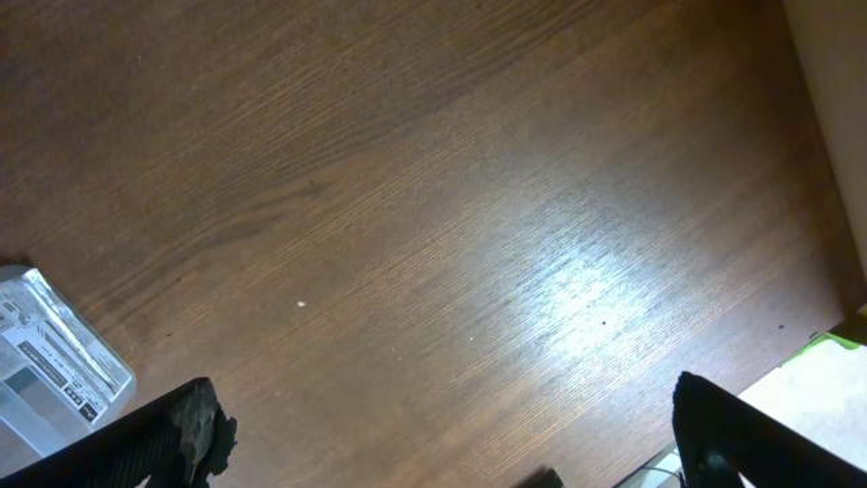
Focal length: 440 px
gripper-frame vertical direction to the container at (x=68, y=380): down
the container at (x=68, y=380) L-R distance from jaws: left by 20.2 cm
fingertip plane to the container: 11.5 cm
